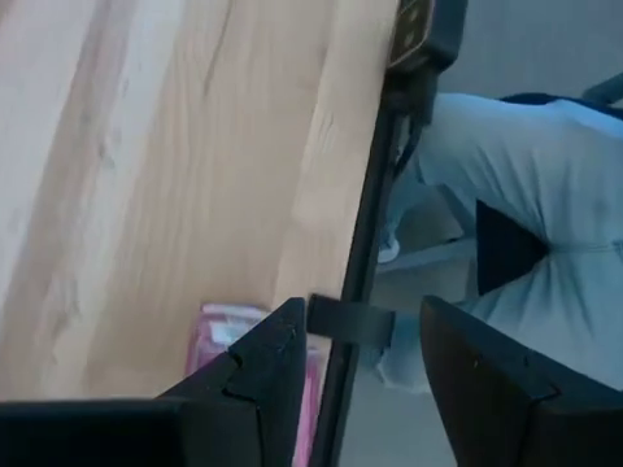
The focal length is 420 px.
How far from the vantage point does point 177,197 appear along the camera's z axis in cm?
24.9

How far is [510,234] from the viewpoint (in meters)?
0.743

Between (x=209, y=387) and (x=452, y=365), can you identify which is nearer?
(x=209, y=387)

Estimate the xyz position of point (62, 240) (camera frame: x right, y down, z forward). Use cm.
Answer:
(-13.4, 0.4, 22.9)

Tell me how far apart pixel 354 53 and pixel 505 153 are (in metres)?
0.433

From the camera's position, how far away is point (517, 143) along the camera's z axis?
0.623 m

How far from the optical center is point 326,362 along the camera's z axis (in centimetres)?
26.9

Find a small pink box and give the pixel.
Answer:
(225, 340)

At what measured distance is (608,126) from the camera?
0.625 metres

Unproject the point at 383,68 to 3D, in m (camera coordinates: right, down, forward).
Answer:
(0.051, -0.117, 0.297)

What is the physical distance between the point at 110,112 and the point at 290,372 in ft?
0.711

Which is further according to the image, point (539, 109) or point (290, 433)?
point (539, 109)

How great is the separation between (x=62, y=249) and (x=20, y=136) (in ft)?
0.210

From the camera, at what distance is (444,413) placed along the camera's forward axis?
3.49 inches

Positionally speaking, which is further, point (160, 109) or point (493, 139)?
point (493, 139)

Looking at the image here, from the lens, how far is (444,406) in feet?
0.293

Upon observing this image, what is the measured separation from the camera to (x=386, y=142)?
29.3cm

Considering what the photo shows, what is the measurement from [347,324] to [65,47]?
0.755 feet
